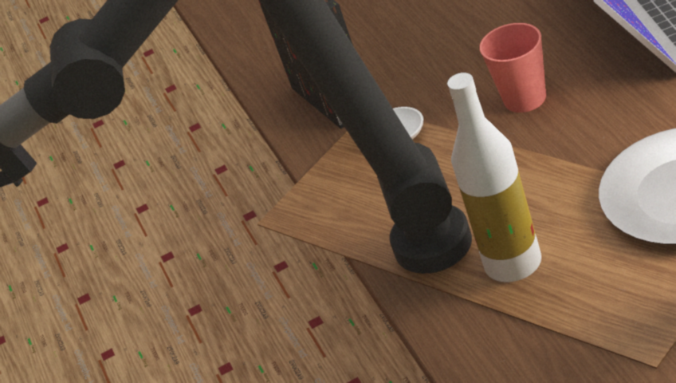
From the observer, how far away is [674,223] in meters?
1.937

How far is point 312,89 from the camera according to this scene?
2312 mm

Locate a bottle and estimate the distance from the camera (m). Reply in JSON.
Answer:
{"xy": [491, 189], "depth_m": 1.846}

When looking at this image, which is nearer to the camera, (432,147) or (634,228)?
(634,228)

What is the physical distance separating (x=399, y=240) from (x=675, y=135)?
0.400m

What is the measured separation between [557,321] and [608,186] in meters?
0.230

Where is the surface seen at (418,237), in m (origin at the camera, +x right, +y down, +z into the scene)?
(0.106, 0.060, 1.986)

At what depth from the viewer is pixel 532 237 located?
192.8 cm

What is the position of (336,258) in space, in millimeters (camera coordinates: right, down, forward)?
(-4, 146, 3329)

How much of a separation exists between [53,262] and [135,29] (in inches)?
78.08

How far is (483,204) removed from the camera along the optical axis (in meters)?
1.863

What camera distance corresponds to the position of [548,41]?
7.587ft

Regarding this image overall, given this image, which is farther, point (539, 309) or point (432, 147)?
point (432, 147)

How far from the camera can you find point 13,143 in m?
1.777

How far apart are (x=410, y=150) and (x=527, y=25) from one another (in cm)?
37.3

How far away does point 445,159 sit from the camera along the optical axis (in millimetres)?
2166

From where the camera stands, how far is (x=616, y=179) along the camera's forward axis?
201.4 cm

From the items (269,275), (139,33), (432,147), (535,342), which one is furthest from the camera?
(269,275)
